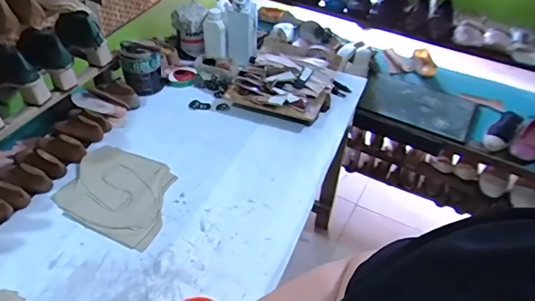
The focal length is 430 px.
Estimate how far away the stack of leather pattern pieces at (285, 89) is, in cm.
125.1
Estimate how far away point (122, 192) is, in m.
0.963
